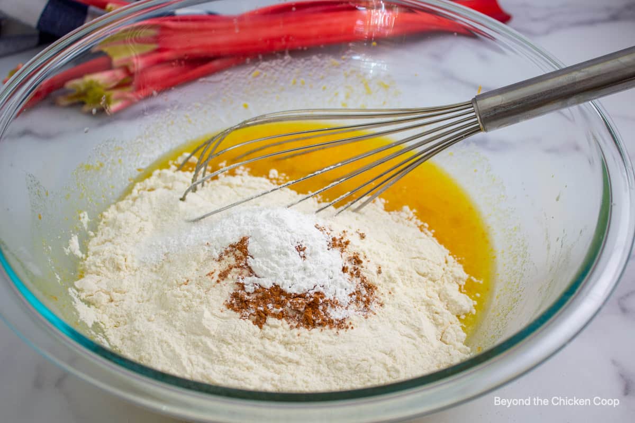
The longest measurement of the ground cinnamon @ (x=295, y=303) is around 62 mm.
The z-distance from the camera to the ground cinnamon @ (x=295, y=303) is 328 mm.
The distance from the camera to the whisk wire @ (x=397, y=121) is 352 mm.
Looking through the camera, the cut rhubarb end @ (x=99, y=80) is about 388 mm away.
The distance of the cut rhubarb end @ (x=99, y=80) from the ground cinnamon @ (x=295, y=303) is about 144 mm.
